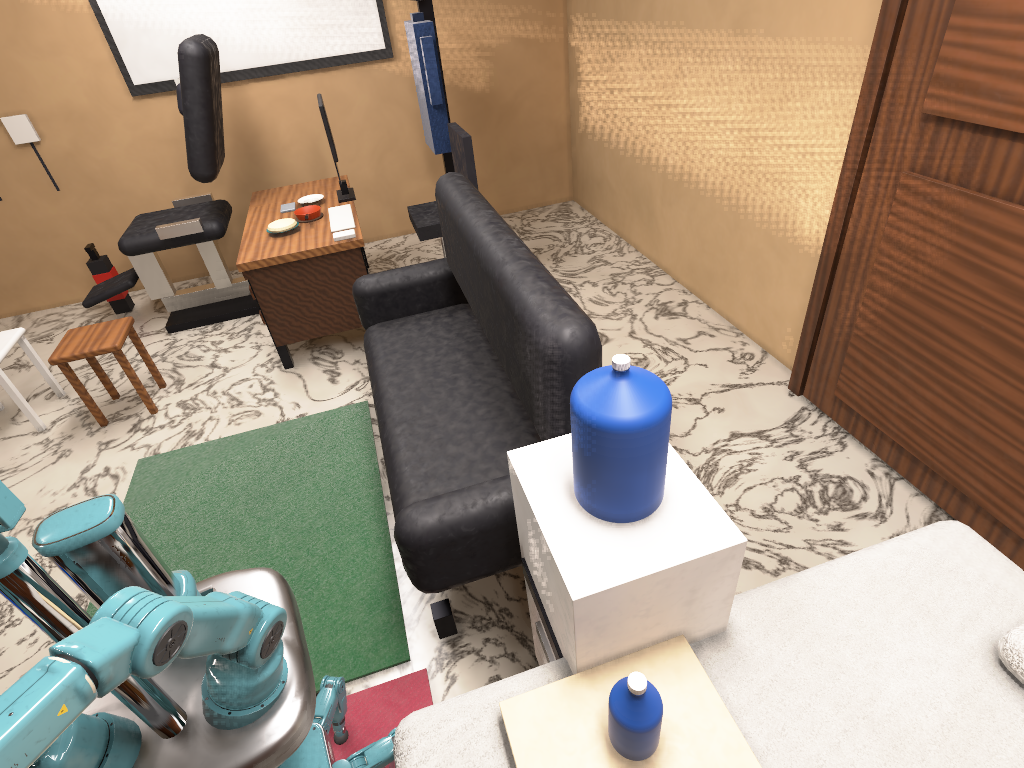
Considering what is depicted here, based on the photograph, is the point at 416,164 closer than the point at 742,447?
No

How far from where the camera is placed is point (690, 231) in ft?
12.383

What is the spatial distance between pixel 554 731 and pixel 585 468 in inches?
21.21

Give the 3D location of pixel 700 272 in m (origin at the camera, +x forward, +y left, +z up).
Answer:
(3.784, -1.262, 0.747)

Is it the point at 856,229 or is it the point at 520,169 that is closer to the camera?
the point at 856,229

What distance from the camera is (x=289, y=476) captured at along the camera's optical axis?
2.841 meters

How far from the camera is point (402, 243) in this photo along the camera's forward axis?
17.061 ft

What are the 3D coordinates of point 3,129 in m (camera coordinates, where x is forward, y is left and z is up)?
(4.072, 3.665, 1.834)

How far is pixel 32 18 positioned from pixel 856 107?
16.505ft

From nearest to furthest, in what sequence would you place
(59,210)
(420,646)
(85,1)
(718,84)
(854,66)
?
1. (420,646)
2. (854,66)
3. (718,84)
4. (85,1)
5. (59,210)

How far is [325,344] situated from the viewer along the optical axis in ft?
12.741

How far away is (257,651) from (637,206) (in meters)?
4.133

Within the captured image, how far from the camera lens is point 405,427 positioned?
2246 millimetres

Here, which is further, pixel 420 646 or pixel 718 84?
pixel 718 84

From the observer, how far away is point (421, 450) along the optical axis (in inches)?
83.83

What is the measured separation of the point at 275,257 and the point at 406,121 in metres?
2.240

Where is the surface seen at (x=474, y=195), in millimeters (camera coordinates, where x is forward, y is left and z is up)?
(2347, 156, 783)

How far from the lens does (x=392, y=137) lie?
4860 mm

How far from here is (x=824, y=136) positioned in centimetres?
253.5

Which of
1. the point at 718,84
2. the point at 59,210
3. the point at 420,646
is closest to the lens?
the point at 420,646

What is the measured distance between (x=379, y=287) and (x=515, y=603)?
1.644 metres

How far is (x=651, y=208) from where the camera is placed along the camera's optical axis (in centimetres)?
419.9

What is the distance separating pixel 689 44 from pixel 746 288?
1454 mm
